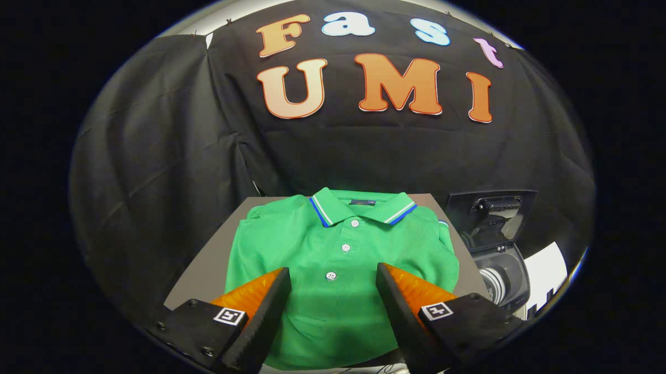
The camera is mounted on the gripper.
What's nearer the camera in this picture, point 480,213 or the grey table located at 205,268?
The grey table located at 205,268
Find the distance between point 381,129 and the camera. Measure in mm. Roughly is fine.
Approximately 753mm
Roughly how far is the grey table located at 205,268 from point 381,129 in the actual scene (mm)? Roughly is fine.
Approximately 810mm
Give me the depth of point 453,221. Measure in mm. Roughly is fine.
Approximately 353mm
